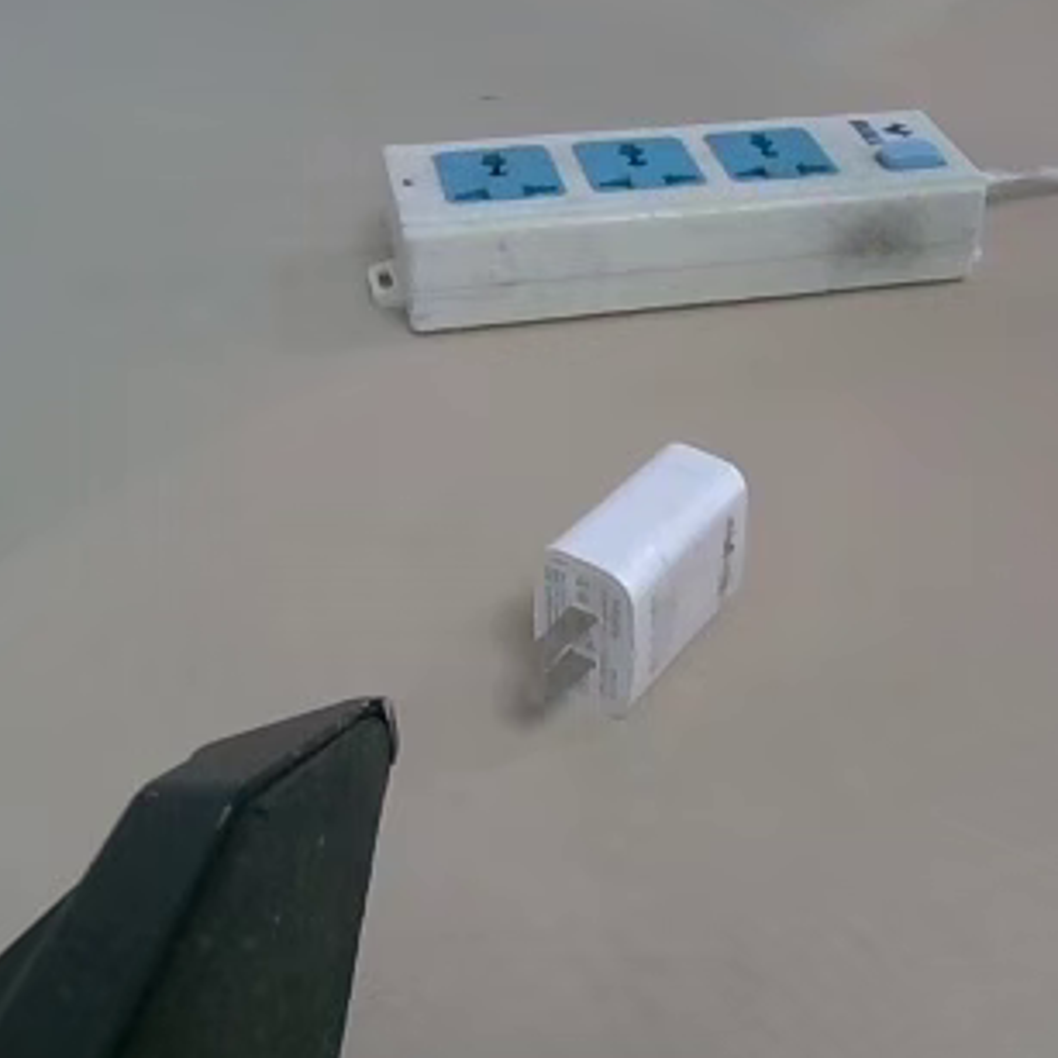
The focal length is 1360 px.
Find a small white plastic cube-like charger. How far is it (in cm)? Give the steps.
Location: (653, 556)
Edges: (542, 680), (735, 469)
Size in pixels = sqrt((735 - 542)^2 + (680 - 469)^2) = 286 px
Real size: about 5.7 cm
Distance from the camera = focal length * real size / size in pixels = 1360 * 5.7 / 286 = 27.1 cm
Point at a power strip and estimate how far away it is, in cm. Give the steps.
Location: (784, 208)
Edges: (394, 239), (982, 194)
Size in pixels = sqrt((982 - 394)^2 + (239 - 194)^2) = 590 px
Real size: about 16.7 cm
Distance from the camera = focal length * real size / size in pixels = 1360 * 16.7 / 590 = 38.5 cm
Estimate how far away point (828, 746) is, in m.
0.268
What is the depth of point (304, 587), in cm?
29.2
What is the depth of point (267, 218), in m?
0.407
